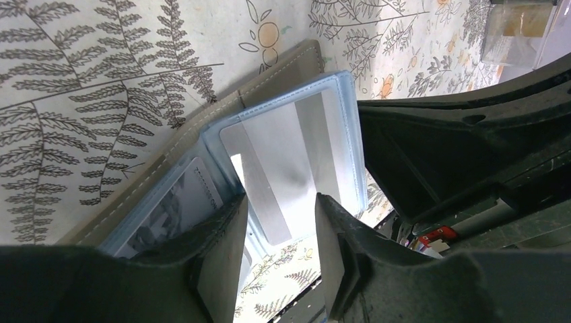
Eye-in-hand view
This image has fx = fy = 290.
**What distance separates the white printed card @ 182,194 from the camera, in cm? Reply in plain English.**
The estimated depth of the white printed card @ 182,194 from the camera is 11.1 cm.

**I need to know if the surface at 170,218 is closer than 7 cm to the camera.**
No.

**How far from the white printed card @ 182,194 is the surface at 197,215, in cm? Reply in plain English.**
The surface at 197,215 and the white printed card @ 182,194 sit about 1.3 cm from each other.

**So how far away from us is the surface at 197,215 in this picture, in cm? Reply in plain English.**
From where the picture was taken, the surface at 197,215 is about 11.9 cm away.

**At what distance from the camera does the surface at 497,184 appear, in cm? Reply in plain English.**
The distance between the lens and the surface at 497,184 is 12.3 cm.

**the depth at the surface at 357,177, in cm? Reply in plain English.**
Seen from the camera, the surface at 357,177 lies at a depth of 15.9 cm.

